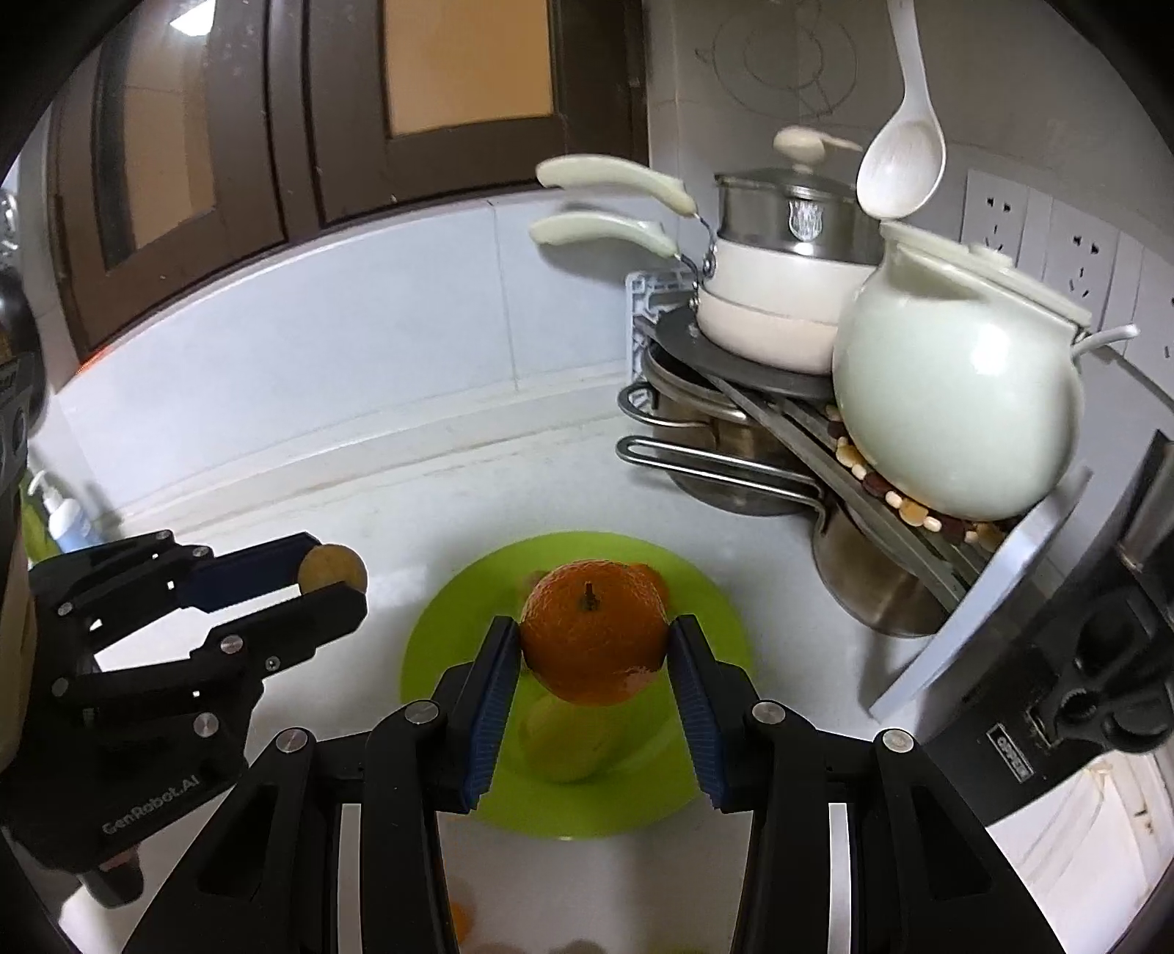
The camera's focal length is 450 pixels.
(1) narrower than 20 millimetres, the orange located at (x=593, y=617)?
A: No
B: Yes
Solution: A: No
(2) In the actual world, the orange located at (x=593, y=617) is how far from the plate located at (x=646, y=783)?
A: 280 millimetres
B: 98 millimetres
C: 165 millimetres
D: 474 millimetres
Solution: C: 165 millimetres
